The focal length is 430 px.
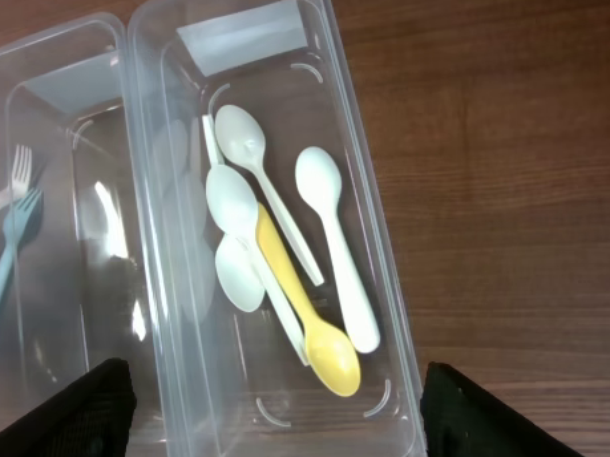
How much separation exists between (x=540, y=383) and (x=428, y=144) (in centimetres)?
18.3

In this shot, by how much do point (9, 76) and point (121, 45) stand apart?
0.12 meters

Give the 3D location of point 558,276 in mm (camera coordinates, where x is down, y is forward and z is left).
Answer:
(33, 306, -173)

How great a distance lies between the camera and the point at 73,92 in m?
0.36

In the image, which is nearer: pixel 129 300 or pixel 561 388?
pixel 561 388

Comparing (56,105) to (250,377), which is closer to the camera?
(250,377)

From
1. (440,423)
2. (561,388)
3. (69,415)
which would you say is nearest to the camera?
(69,415)

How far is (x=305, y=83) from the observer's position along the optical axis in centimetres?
35.6

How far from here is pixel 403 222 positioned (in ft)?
1.07

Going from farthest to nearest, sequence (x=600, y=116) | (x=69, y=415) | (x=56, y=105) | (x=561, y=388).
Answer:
1. (x=56, y=105)
2. (x=600, y=116)
3. (x=561, y=388)
4. (x=69, y=415)

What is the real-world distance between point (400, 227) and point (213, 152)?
6.37 inches

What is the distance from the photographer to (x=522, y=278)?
309 mm

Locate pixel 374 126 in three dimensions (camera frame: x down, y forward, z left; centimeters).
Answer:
(-8.0, 34.2, -5.4)

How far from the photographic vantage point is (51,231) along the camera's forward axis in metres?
0.38

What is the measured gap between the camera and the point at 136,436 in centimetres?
33.5

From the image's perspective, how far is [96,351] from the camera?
1.152 feet

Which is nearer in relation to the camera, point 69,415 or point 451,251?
point 69,415

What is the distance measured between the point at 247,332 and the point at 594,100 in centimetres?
30.5

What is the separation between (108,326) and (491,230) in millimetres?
311

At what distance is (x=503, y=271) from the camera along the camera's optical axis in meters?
0.31

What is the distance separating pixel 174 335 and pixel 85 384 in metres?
0.26

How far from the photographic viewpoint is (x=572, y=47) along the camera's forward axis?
327mm

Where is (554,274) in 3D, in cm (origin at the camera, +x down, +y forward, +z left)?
(3.1, 30.7, -17.1)
